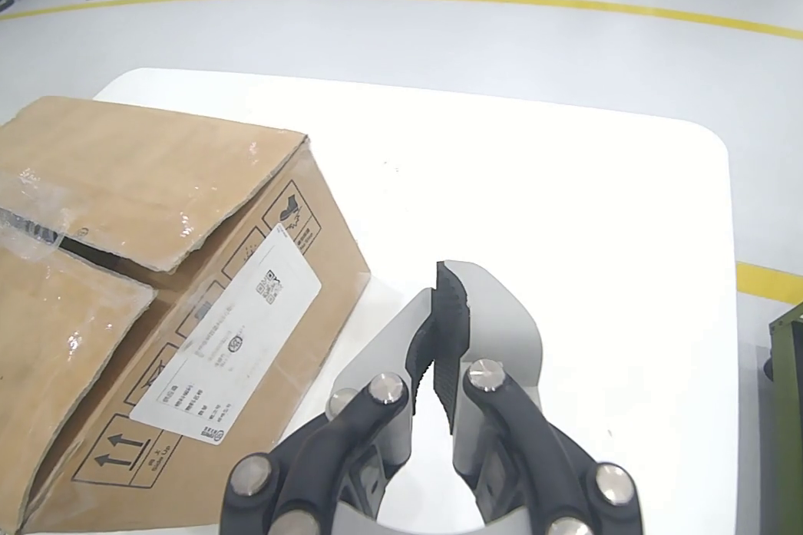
[INFO] max dimension of the white label at pixel (196, 398) (cm): 12
[INFO] the box at pixel (163, 278) z-depth (cm): 19
[INFO] the white label at pixel (196, 398) depth (cm): 20
